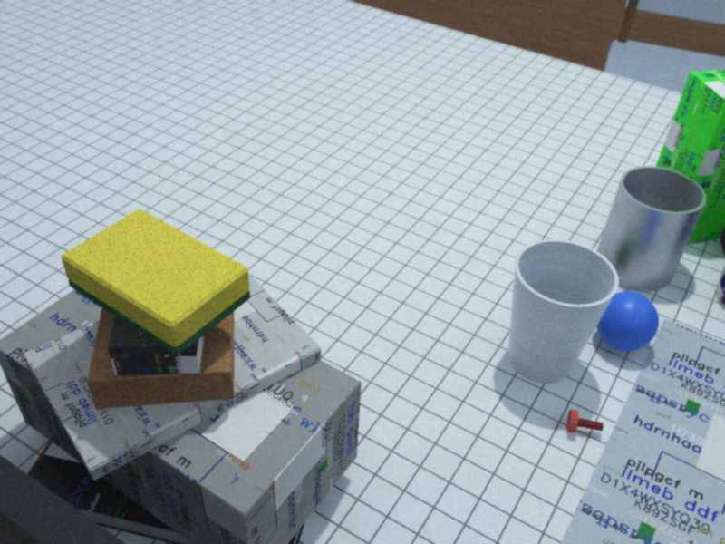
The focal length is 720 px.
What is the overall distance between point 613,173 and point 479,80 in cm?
28.8

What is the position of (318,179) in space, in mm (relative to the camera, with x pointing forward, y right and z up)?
(899, -55, 115)

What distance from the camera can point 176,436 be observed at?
1.545 ft

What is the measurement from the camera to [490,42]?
1.229 m

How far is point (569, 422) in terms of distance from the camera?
618mm

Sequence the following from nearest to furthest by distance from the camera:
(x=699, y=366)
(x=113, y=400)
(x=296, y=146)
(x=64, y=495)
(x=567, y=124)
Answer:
(x=113, y=400) < (x=64, y=495) < (x=699, y=366) < (x=296, y=146) < (x=567, y=124)

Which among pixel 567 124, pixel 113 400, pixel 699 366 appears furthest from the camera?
pixel 567 124

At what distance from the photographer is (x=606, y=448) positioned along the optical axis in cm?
61.3

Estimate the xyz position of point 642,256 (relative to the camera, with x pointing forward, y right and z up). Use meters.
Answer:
(0.738, 0.285, 0.016)

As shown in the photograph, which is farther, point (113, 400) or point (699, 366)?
point (699, 366)

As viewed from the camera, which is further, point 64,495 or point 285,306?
point 285,306

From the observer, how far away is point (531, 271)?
65.7cm

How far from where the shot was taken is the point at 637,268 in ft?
2.457

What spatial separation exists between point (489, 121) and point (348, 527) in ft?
2.141

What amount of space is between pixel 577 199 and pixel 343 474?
1.592 feet

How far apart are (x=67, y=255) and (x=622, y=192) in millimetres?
527

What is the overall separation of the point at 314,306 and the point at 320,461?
0.801 ft

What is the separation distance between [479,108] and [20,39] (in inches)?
29.14

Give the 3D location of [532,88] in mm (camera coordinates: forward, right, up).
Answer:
(1107, 260, 280)

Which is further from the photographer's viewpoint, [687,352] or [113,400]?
[687,352]

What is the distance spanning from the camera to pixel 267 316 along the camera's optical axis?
54.1cm

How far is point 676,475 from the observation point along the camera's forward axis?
596 millimetres

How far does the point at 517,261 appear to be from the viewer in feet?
2.041
